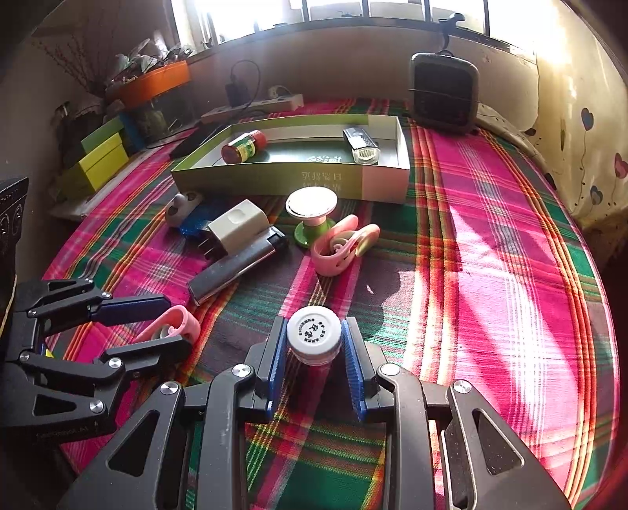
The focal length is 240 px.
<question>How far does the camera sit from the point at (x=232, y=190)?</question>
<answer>222 mm</answer>
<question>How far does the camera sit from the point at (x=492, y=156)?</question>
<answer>247 mm</answer>
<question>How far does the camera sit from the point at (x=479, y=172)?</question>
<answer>217 mm</answer>
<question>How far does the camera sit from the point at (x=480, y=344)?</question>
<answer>107 mm</answer>
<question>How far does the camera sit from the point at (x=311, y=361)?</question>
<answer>109 mm</answer>
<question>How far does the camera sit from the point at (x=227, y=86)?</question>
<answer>427 mm</answer>
